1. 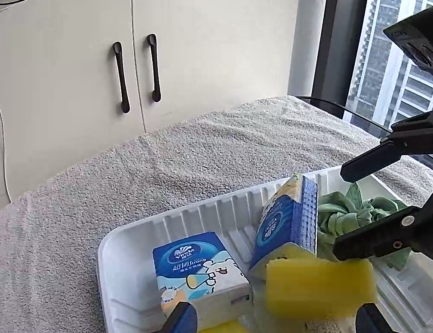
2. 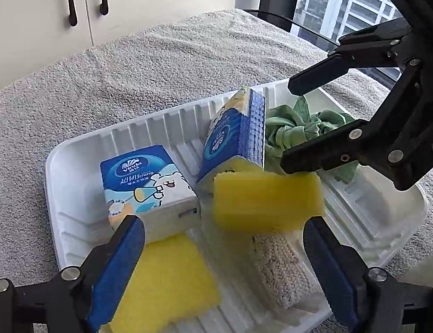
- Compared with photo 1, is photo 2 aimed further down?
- Yes
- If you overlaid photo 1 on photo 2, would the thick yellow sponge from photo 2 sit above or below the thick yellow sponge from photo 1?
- Above
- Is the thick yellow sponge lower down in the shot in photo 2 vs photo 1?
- No
